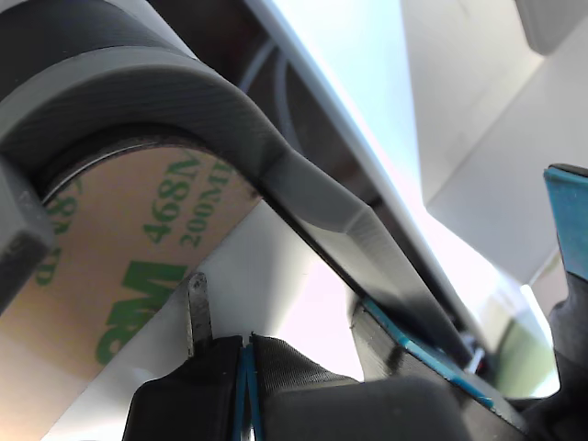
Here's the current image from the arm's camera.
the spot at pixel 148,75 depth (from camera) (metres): 0.090
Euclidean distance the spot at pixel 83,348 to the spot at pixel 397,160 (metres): 0.217
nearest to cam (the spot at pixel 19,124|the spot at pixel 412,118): spot at pixel 19,124
